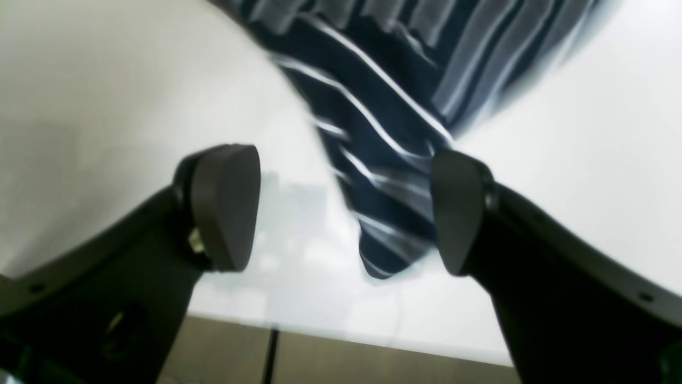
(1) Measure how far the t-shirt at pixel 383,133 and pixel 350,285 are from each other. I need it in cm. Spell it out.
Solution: Thirteen centimetres.
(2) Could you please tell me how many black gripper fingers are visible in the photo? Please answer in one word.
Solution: Two
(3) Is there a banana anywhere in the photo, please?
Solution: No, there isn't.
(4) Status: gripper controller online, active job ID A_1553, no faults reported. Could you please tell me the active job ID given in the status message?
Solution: The active job ID is A_1553.
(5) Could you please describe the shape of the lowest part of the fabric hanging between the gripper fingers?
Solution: It narrows downward to a blunt, rounded tip.
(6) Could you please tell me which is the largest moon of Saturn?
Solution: Titan
